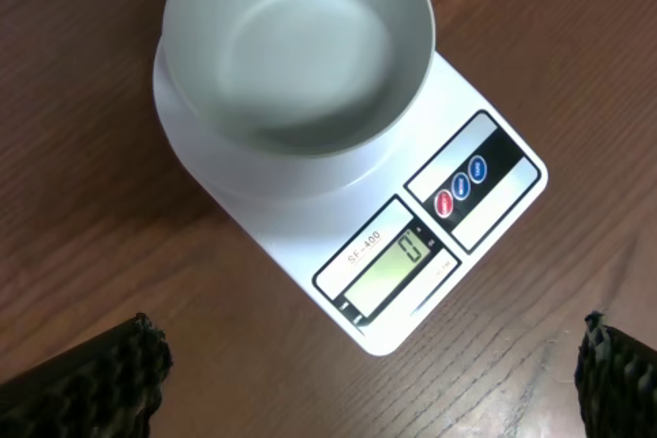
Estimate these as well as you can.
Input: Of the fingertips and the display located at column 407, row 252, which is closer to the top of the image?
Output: the display located at column 407, row 252
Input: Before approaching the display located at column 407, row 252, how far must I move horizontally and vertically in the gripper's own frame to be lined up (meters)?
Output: right by 0.018, down by 0.067
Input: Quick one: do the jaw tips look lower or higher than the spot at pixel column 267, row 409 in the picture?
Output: higher
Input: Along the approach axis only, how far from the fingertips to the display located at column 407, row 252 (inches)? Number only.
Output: 5.5
